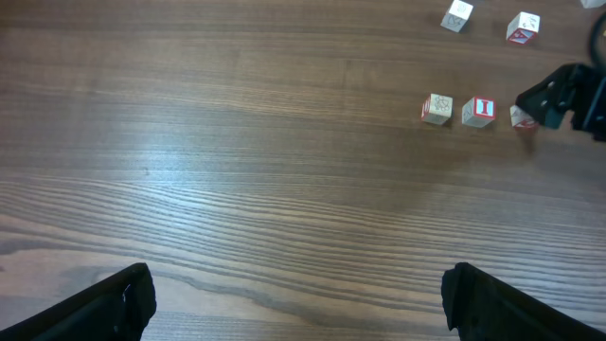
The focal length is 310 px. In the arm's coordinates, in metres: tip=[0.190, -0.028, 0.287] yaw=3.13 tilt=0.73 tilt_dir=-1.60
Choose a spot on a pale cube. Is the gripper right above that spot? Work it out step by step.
Pale cube: pixel (436, 113)
Where the gripper would land: (297, 264)
Error right in the picture ≈ 0.183 m
Error up in the picture ≈ 0.195 m
Picture right, in the arm's axes = (cos(yaw), sin(yaw)) = (cos(3.13), sin(3.13)) = (-1.000, 0.012)
Picture up, in the arm's axes = (-sin(yaw), cos(yaw)) = (-0.012, -1.000)
Move = error right · picture right + error up · picture up = 0.183 · (-1.000, 0.012) + 0.195 · (-0.012, -1.000) = (-0.185, -0.193) m
Target = tip + move = (0.190, -0.028) + (-0.185, -0.193) = (0.005, -0.221) m
Distance to move = √((-0.185)² + (-0.193)²) = 0.267 m
Lined up (within 0.02 m)? 0.267 ≥ 0.02, so no
